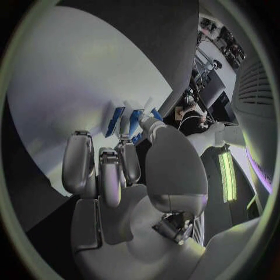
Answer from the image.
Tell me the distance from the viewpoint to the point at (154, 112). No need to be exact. 24 cm
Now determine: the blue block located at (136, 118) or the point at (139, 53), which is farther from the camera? the blue block located at (136, 118)
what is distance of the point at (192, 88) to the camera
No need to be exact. 56 cm
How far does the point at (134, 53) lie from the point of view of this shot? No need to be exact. 7 cm
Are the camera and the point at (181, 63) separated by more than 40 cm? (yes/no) no
